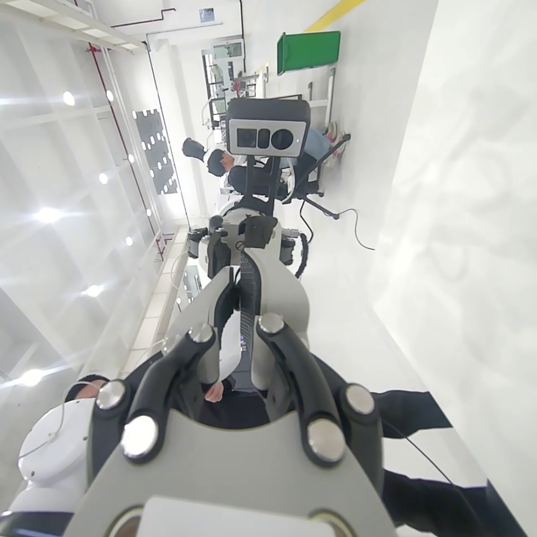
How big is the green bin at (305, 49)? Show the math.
Real span ≈ 48.7 cm
Opposite edges: (277, 54), (338, 51)
Span in pixels = √((338 − 277)² + (54 − 51)²) = 61 px
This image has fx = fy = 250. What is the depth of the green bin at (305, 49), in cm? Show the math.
Depth = focal length × real span ÷ span in pixels = 250 × 48.7 ÷ 61 = 199.6 cm
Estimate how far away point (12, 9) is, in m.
3.580
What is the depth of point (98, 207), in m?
5.095
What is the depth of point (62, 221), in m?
4.269
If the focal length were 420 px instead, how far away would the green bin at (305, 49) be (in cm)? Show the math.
Depth = focal length × real span ÷ span in pixels = 420 × 48.7 ÷ 61 = 335.3 cm
